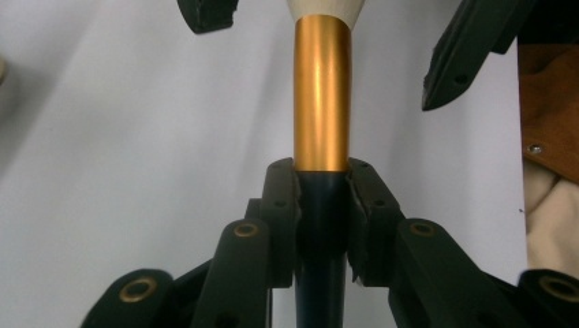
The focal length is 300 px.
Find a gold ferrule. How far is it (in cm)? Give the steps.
Position in the image: (322, 58)
Opposite edges: (294, 93), (350, 93)
Span in pixels = 350 - 294 = 56 px
True span ~ 1.5 cm
Distance = focal length * true span / span in pixels = 300 * 1.5 / 56 = 8.0 cm
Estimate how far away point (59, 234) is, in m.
0.14
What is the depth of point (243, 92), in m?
0.18
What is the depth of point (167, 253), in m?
0.14
